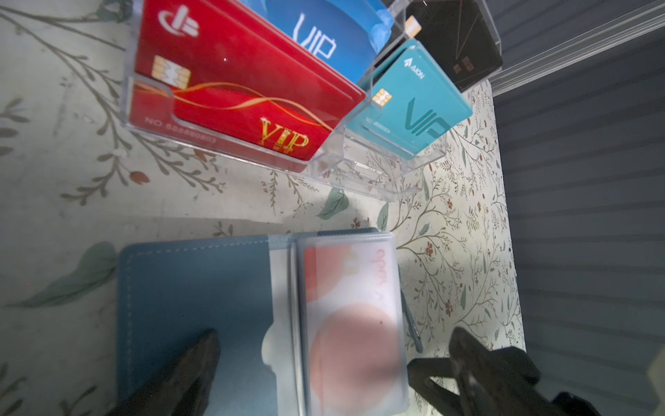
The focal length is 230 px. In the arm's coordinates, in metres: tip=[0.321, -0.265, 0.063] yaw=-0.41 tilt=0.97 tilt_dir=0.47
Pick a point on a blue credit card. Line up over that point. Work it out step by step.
Blue credit card: pixel (419, 106)
Going straight down, the gripper lands at: (280, 325)
Gap right in the image ≈ 0.064 m
Gap up in the image ≈ 0.123 m
Image right, in the arm's axes = (cos(yaw), sin(yaw)) = (cos(-0.41), sin(-0.41)) = (0.917, -0.399)
Image up, in the arm's axes = (-sin(yaw), cos(yaw)) = (0.399, 0.917)
Move = gap right × image right + gap up × image up = 0.064 × (0.917, -0.399) + 0.123 × (0.399, 0.917) = (0.108, 0.087) m
New position = tip + move = (0.321, -0.265) + (0.108, 0.087) = (0.429, -0.178) m
Length of the move = √(0.108² + 0.087²) = 0.139 m
Already lined up (within 0.02 m)? 0.139 ≥ 0.02, so no
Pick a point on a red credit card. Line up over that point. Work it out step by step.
Red credit card: pixel (253, 88)
Going straight down, the gripper lands at: (280, 325)
Gap right in the image ≈ -0.035 m
Gap up in the image ≈ 0.097 m
Image right, in the arm's axes = (cos(yaw), sin(yaw)) = (cos(-0.41), sin(-0.41)) = (0.917, -0.399)
Image up, in the arm's axes = (-sin(yaw), cos(yaw)) = (0.399, 0.917)
Move = gap right × image right + gap up × image up = -0.035 × (0.917, -0.399) + 0.097 × (0.399, 0.917) = (0.007, 0.103) m
New position = tip + move = (0.321, -0.265) + (0.007, 0.103) = (0.328, -0.162) m
Length of the move = √(0.007² + 0.103²) = 0.103 m
Already lined up (within 0.02 m)? 0.103 ≥ 0.02, so no
